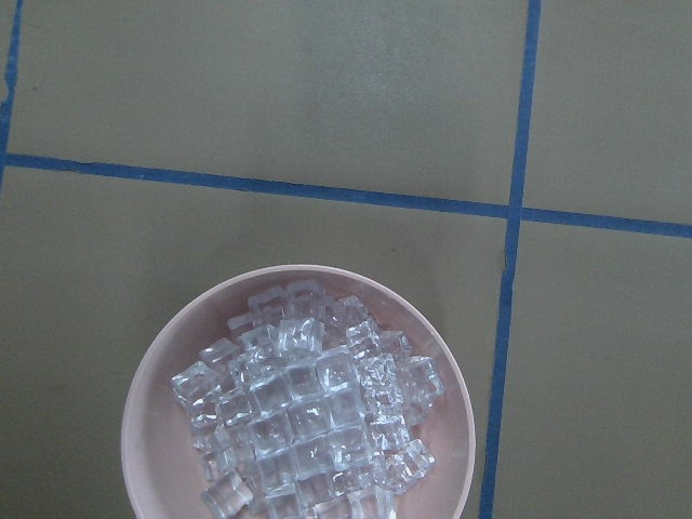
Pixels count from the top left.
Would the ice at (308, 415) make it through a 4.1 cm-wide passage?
yes
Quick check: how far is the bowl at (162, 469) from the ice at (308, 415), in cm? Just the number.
9.7
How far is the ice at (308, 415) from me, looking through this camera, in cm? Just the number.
32.3
